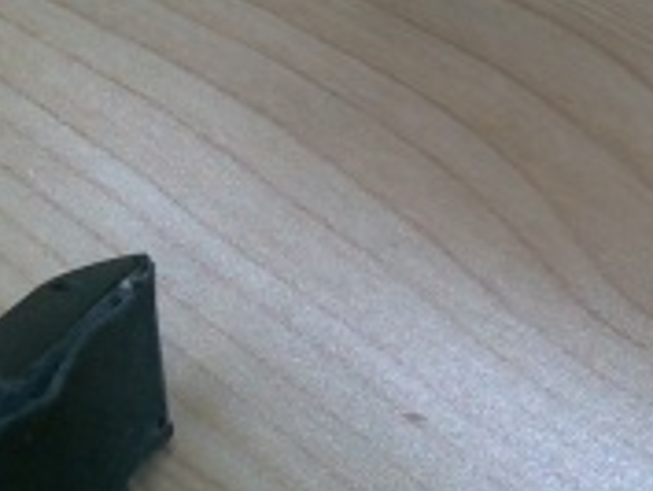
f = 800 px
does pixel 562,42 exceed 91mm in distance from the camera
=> yep
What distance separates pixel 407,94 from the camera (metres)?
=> Looks like 0.124m.
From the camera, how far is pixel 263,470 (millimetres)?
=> Its depth is about 100mm.
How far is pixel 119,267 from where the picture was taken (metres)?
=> Estimated at 0.087m.
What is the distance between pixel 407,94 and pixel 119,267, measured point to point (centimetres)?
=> Estimated: 5.6cm.
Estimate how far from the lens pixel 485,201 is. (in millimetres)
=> About 114mm.
